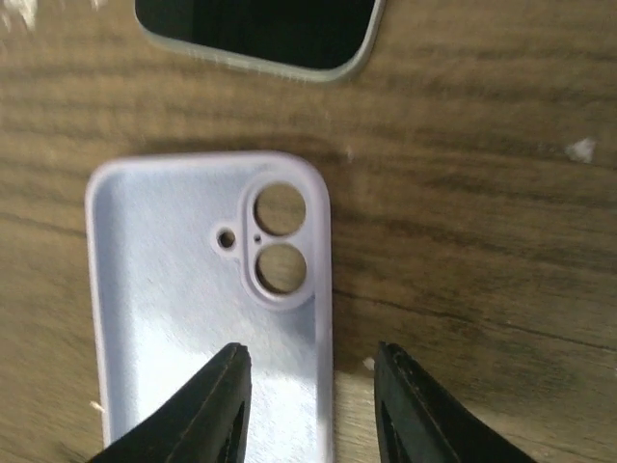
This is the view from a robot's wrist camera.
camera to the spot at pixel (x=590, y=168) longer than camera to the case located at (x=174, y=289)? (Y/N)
N
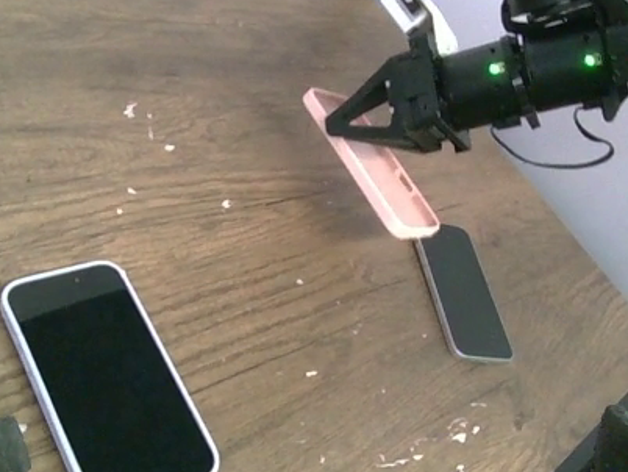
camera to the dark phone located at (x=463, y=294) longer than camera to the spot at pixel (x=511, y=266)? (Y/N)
N
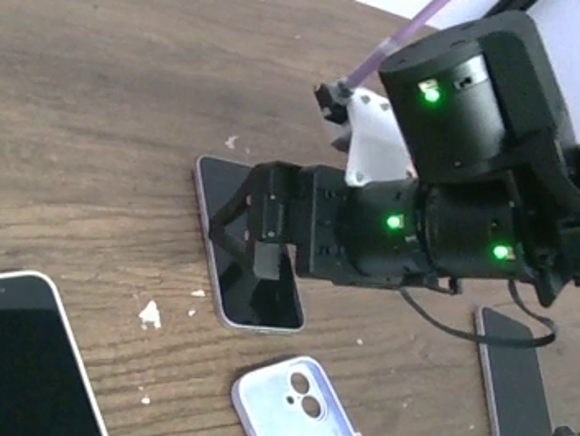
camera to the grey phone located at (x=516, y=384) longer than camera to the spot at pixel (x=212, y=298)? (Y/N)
Y
